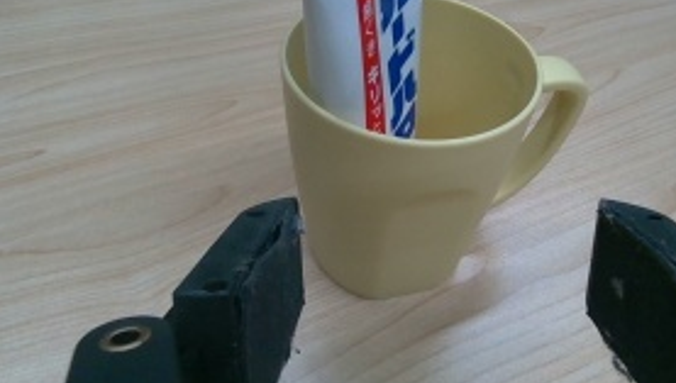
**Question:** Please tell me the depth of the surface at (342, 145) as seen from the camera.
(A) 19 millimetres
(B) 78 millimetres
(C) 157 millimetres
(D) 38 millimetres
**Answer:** (C) 157 millimetres

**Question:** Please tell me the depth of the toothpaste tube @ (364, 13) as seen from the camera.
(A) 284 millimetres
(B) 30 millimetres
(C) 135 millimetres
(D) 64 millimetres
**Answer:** (C) 135 millimetres

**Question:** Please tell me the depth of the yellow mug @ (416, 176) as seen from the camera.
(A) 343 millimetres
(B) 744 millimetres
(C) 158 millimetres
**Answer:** (C) 158 millimetres

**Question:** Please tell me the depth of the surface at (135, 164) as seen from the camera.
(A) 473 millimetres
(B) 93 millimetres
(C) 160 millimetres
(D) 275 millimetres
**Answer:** (D) 275 millimetres

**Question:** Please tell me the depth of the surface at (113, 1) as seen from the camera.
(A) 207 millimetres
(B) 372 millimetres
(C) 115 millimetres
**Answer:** (B) 372 millimetres

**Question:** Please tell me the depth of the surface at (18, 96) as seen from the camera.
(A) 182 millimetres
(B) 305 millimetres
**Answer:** (B) 305 millimetres

